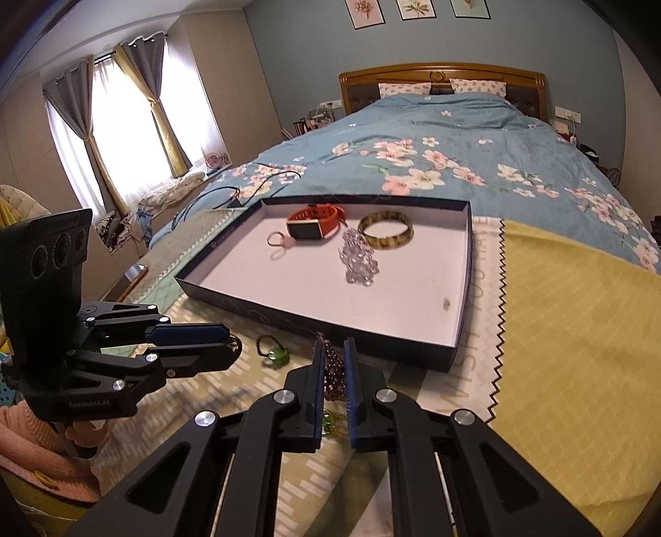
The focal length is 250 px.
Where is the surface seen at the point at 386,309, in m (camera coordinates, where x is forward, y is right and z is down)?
(0.202, 0.044, 0.019)

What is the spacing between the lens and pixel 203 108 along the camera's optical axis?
1.793 metres

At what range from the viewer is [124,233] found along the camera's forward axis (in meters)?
1.522

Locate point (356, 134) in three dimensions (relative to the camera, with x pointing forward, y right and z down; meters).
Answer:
(0.884, 0.099, -0.610)

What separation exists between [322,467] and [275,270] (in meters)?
0.203

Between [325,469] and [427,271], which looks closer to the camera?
[325,469]

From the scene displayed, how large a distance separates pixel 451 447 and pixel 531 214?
50.7 centimetres

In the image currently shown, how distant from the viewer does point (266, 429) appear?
64mm

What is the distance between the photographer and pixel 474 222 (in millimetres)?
249

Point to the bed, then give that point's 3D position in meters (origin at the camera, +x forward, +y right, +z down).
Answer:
(434, 144), at (0.714, 0.347, -0.480)

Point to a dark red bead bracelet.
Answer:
(332, 371)

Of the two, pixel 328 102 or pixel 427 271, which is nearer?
pixel 427 271

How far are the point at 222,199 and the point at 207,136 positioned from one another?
6.484 feet

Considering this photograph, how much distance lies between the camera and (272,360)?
19.0cm

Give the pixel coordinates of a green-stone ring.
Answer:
[274, 355]

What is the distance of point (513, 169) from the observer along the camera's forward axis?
0.573 metres

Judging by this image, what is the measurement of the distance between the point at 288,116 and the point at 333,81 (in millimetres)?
736

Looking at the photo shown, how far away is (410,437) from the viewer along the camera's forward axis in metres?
0.060

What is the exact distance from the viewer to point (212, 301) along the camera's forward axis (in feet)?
0.805

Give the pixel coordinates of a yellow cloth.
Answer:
[578,330]

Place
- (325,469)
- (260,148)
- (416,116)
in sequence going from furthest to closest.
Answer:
1. (260,148)
2. (416,116)
3. (325,469)
